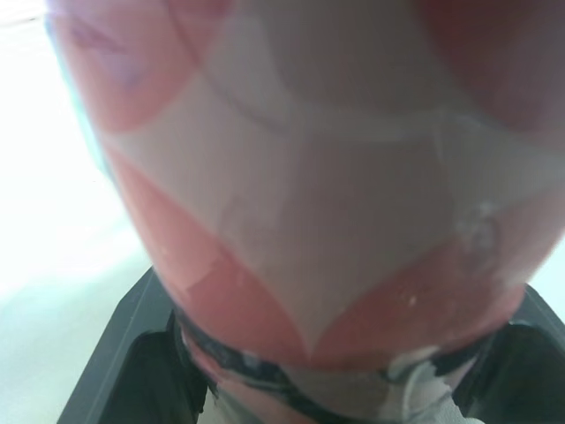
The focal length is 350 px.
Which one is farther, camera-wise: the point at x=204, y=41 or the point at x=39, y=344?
the point at x=39, y=344

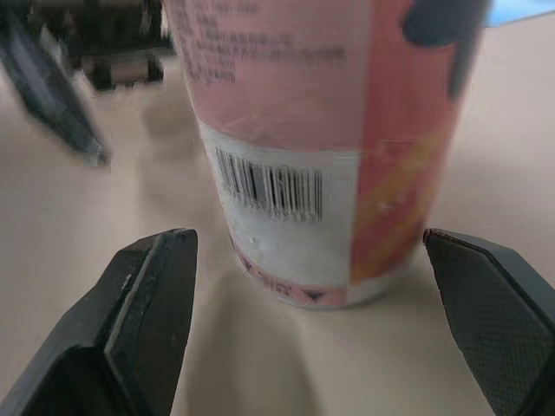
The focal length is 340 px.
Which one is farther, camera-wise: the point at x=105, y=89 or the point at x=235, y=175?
the point at x=105, y=89

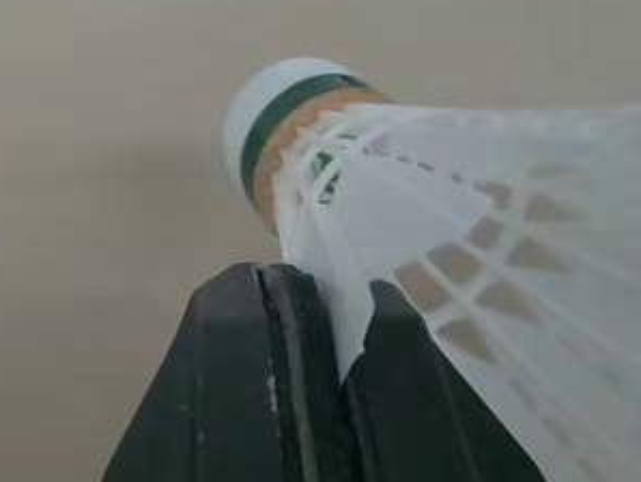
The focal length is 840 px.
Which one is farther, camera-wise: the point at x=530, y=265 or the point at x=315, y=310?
the point at x=530, y=265

